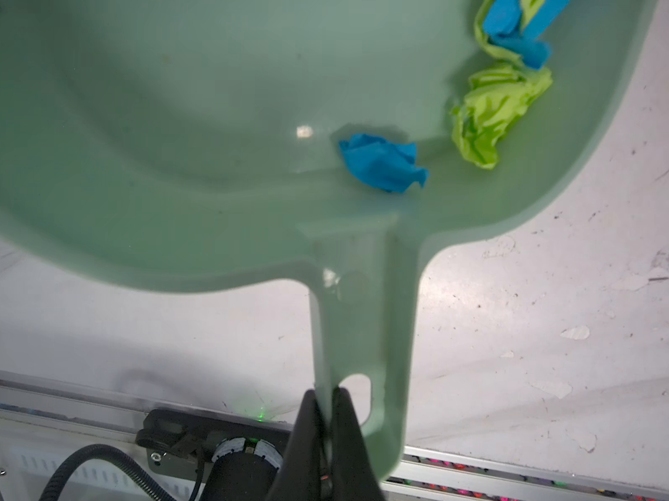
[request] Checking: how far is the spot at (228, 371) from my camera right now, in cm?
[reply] 23.4
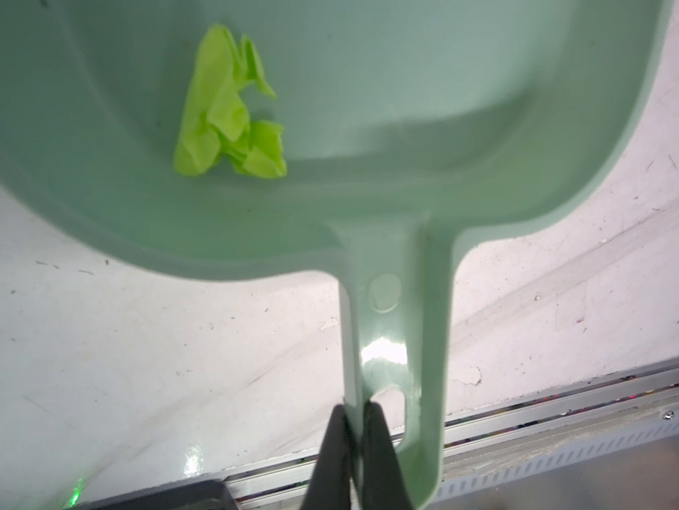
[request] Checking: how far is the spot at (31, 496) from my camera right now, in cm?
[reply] 18.6
